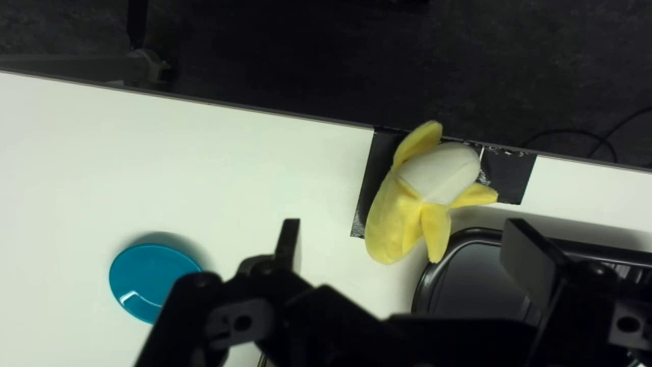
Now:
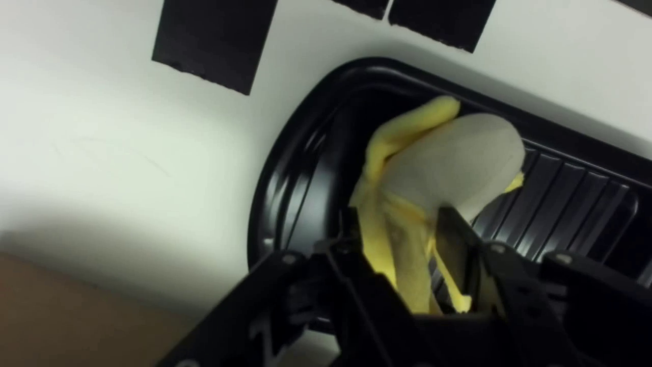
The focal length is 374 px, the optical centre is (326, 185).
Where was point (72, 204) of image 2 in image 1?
hidden
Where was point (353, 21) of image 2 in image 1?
hidden
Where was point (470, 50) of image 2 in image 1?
[519, 202]
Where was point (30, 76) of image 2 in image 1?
hidden
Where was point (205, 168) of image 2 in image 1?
[377, 280]
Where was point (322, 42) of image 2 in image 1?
hidden
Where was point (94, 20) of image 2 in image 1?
[322, 221]
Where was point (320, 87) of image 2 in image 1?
hidden
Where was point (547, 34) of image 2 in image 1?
[563, 188]
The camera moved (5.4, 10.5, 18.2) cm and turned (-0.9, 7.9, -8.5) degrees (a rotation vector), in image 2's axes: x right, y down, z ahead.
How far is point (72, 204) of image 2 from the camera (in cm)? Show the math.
Match in image 1: hidden, so can't triangulate
Estimated depth ≈ 21.4 cm
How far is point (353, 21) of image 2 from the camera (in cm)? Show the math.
Match in image 1: hidden, so can't triangulate
Estimated depth ≈ 19.0 cm
